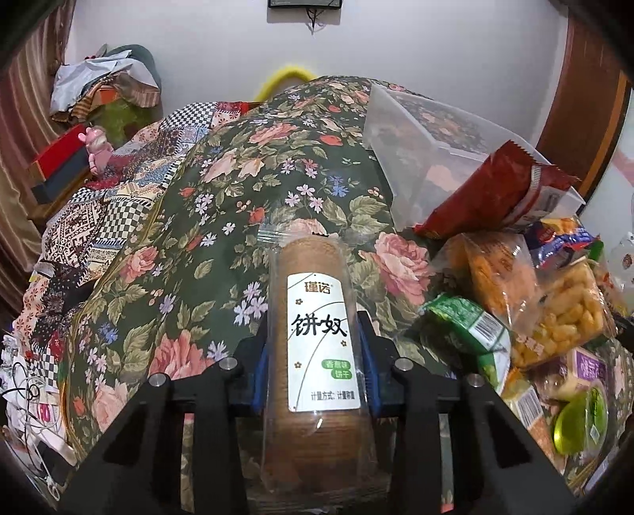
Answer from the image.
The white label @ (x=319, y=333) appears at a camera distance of 88 millimeters.
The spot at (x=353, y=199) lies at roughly 201 millimeters from the camera.
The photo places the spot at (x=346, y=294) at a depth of 107 millimeters.
